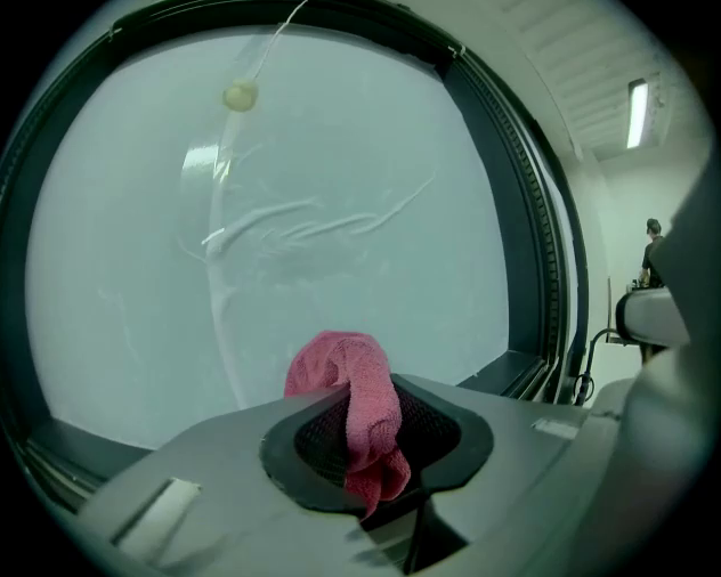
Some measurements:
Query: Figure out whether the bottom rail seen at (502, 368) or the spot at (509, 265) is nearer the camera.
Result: Of the two, the spot at (509, 265) and the bottom rail seen at (502, 368), the one nearest the camera is the bottom rail seen at (502, 368).
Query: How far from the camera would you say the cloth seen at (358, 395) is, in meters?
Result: The depth of the cloth seen at (358, 395) is 0.088 m.
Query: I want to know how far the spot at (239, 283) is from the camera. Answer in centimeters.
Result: In camera coordinates, the spot at (239, 283) has a depth of 11.2 cm.
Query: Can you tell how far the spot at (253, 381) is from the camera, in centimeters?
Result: The depth of the spot at (253, 381) is 11.2 cm.
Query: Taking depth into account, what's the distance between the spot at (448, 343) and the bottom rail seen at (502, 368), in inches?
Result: A straight line from the spot at (448, 343) to the bottom rail seen at (502, 368) would be 4.8 in long.
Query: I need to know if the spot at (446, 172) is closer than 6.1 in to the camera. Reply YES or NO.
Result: NO
